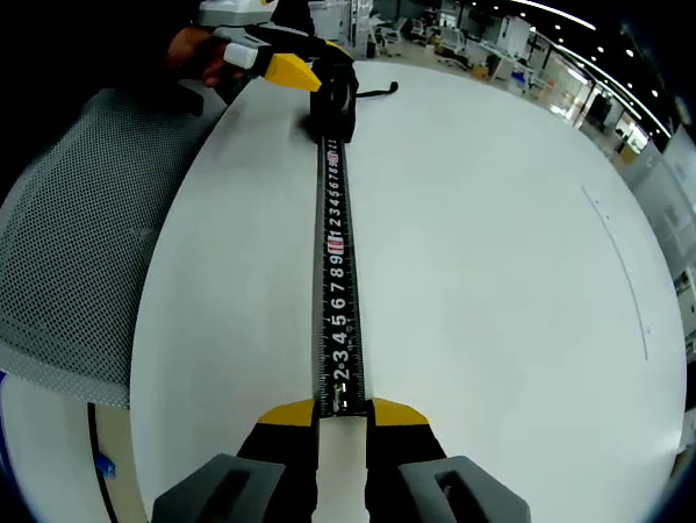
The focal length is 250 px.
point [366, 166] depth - 22.0cm
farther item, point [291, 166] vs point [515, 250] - point [291, 166]
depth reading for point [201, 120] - 27.4cm
